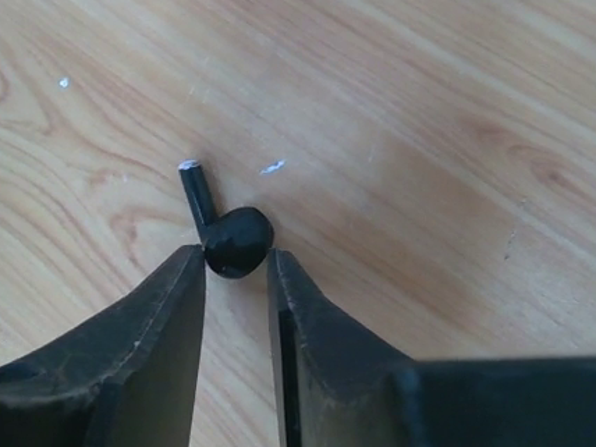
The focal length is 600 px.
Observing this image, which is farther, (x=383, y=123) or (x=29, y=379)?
(x=383, y=123)

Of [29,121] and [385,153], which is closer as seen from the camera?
[385,153]

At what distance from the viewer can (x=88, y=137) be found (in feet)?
0.529

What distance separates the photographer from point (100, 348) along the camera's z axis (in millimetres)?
83

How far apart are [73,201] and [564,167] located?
0.415 feet

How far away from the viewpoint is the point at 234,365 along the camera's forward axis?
16.3 cm

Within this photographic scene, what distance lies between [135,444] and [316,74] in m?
0.096

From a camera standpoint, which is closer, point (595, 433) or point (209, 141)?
point (595, 433)

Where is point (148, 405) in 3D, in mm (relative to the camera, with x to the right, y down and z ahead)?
(-20, 24, 78)

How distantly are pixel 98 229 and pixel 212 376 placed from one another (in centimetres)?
5.2

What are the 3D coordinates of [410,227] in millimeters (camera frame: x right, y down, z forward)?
(26, 1, 143)

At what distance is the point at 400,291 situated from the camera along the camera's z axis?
0.147 metres

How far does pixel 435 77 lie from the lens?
135mm

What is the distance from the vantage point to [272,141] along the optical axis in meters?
0.148

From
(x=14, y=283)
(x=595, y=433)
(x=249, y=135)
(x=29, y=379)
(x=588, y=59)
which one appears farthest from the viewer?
(x=14, y=283)

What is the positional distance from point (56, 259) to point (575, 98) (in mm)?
142

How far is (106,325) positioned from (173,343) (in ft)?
0.037

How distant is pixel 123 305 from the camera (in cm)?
10.1

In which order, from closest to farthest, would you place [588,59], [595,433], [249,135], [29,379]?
[595,433], [29,379], [588,59], [249,135]

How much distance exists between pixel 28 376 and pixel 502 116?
108 mm

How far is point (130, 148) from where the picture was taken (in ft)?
0.519

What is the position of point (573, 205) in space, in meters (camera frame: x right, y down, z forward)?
(0.059, -0.004, 0.133)

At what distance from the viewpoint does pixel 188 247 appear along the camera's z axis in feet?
0.457
